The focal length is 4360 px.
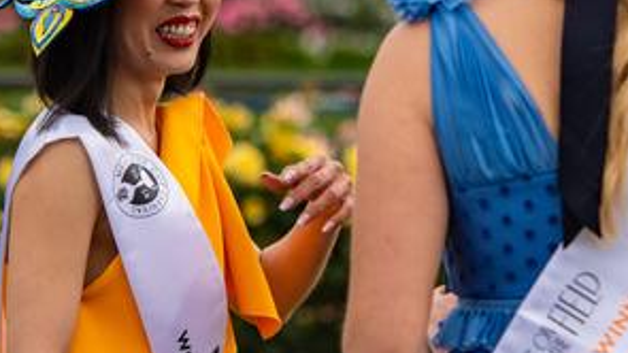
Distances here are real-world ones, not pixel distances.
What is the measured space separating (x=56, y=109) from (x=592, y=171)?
102 cm

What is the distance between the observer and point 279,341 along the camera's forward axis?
10.5m

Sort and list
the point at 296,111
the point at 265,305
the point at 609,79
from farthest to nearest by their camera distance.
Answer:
the point at 296,111
the point at 265,305
the point at 609,79

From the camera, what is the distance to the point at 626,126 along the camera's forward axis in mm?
4666

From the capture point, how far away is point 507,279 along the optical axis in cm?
488

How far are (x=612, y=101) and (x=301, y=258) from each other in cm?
125

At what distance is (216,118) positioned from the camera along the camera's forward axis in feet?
19.3

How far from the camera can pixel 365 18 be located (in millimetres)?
22910

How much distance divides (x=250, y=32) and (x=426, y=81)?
16948 millimetres

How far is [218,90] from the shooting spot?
10.7 meters

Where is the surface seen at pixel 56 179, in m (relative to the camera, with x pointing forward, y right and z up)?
(5.32, -0.31, 0.00)

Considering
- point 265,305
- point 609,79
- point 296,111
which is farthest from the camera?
point 296,111

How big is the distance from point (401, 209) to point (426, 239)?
0.16 feet

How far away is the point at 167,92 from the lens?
5783mm

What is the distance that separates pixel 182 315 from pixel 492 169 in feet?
2.74

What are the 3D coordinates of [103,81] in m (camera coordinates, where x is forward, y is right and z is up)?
(5.46, -0.26, 0.12)

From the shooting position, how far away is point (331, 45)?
874 inches

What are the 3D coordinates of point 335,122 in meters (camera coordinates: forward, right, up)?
(10.94, 0.05, 0.14)

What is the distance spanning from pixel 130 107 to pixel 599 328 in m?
0.90

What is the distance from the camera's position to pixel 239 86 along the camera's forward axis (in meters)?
10.7

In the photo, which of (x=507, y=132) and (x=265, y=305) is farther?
(x=265, y=305)

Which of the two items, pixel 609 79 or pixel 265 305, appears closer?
pixel 609 79
